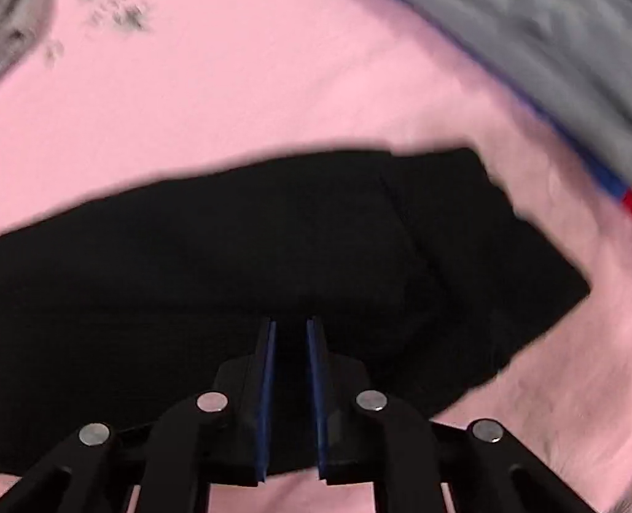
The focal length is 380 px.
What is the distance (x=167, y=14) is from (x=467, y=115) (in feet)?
0.785

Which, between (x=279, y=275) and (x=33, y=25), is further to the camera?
(x=33, y=25)

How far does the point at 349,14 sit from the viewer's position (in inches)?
8.02

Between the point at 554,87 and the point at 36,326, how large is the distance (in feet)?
1.012

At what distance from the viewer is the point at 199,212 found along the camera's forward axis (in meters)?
0.181

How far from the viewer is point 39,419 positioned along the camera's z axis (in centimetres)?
16.9

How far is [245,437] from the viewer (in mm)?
72

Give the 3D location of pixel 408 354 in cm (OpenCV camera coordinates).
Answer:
(3.9, 4.1, 15.1)

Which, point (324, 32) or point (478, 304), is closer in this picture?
point (478, 304)

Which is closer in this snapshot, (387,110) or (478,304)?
(478,304)

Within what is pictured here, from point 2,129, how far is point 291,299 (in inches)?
13.34

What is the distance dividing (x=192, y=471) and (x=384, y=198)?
0.470ft

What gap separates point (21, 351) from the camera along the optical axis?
0.180 meters

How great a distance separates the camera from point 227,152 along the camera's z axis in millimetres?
190

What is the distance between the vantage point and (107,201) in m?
0.196

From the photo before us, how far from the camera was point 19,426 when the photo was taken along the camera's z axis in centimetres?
16.6

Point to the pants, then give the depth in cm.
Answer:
(172, 275), 17.6 cm

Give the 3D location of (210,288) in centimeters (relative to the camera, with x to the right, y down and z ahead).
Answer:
(-4.9, 1.5, 17.1)
